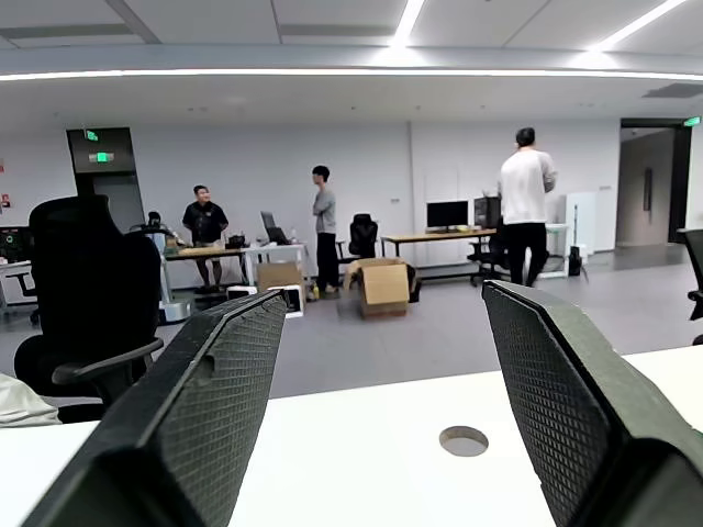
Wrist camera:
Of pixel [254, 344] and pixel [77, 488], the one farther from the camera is pixel [254, 344].
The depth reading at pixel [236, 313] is 7.3 cm.
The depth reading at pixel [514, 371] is 8.1 cm.
